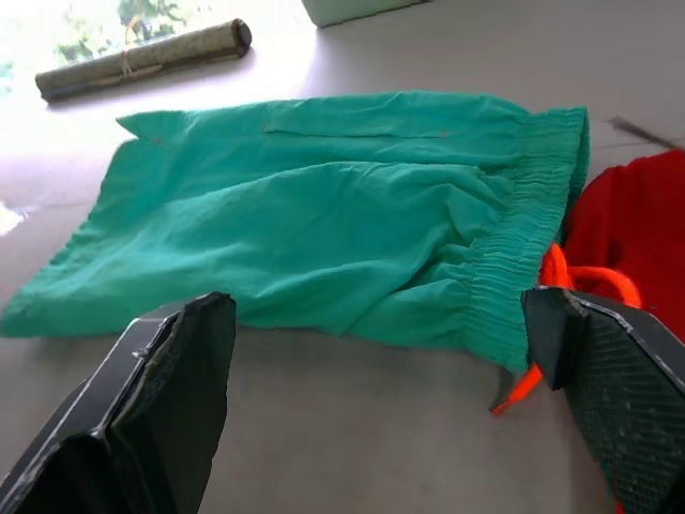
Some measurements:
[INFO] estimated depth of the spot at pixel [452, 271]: 15.5 cm
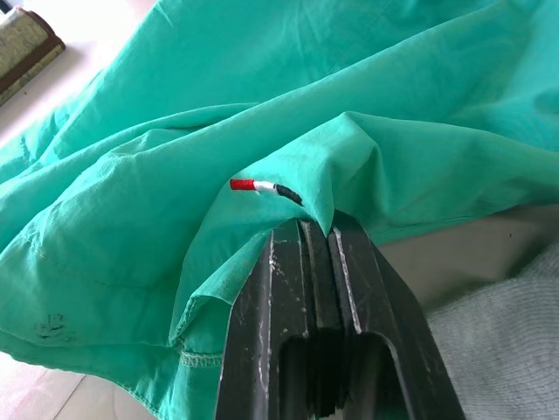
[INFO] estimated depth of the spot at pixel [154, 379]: 10.7 cm
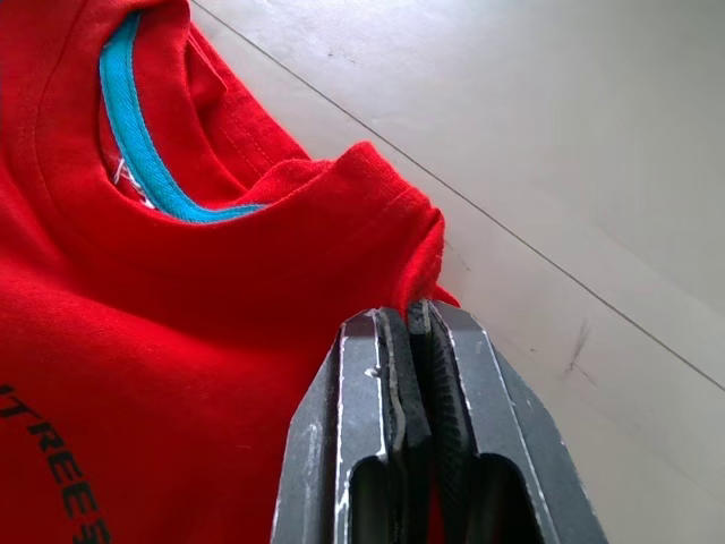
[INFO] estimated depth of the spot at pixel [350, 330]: 7.8 cm
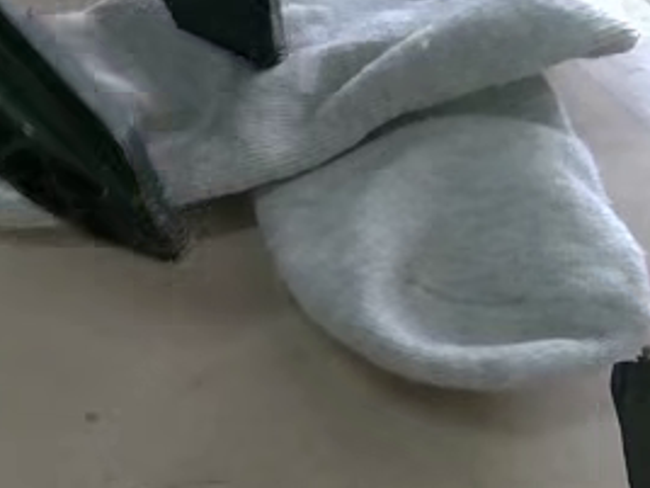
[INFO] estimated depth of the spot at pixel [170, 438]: 17.5 cm
